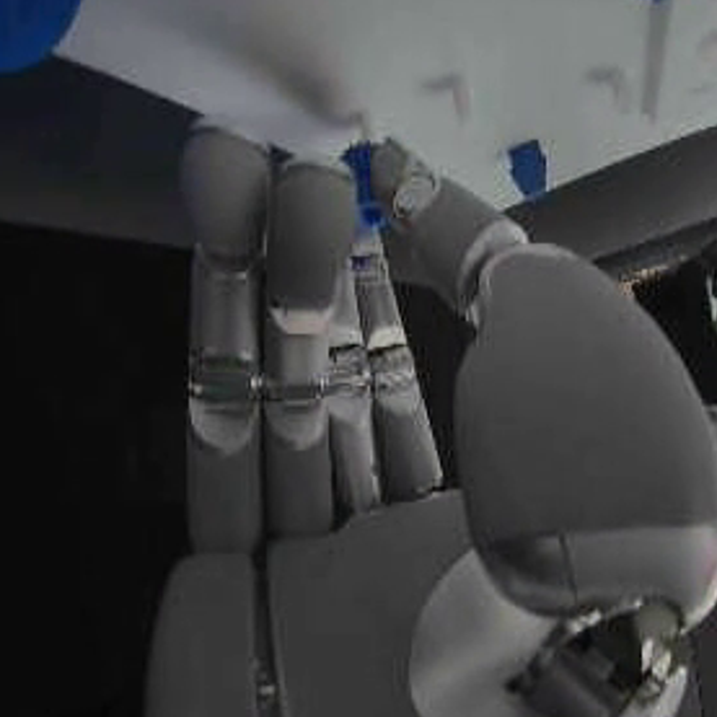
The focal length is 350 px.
Is the camera closer to the spot at pixel (x=179, y=210) than to the spot at pixel (x=495, y=50)? Answer yes or no.
Answer:
no
So how far away from us is the spot at pixel (x=669, y=164) in this picture?
Answer:
The spot at pixel (x=669, y=164) has a depth from the camera of 19.2cm.
Please report the distance between the lens and the spot at pixel (x=454, y=161).
Answer:
Measured from the camera, the spot at pixel (x=454, y=161) is 16.9cm away.
What's the depth of the spot at pixel (x=146, y=99) in this frame?
Answer:
The camera sees the spot at pixel (x=146, y=99) at a depth of 10.7cm.
